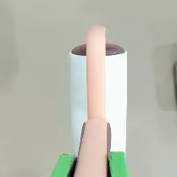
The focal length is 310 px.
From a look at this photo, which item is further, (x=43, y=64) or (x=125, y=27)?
(x=125, y=27)

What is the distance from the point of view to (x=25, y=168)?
42.6cm

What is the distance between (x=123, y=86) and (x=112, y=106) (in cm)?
1.5

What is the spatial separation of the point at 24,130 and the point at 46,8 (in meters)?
0.181

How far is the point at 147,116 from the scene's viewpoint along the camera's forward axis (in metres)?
0.561

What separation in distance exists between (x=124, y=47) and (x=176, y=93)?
163mm

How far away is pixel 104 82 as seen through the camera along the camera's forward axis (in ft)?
0.620

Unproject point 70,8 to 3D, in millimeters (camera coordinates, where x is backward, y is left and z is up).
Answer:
(-466, 27, 123)

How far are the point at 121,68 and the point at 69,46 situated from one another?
0.881 ft

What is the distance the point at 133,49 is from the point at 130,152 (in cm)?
18.4

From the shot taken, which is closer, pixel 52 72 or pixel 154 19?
pixel 52 72

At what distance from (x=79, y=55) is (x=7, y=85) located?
229mm

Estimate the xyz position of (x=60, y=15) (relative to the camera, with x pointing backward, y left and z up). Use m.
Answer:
(-0.456, 0.042, 0.110)

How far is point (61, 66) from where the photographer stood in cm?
45.8

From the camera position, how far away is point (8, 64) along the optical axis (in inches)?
16.15

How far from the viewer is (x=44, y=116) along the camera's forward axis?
0.443 m

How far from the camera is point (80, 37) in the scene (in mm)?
477

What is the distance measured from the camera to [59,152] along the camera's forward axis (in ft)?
1.500

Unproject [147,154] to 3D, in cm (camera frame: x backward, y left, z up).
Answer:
(-56.4, -11.2, -12.4)

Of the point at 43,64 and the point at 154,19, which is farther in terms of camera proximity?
the point at 154,19

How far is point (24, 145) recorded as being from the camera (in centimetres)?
42.5
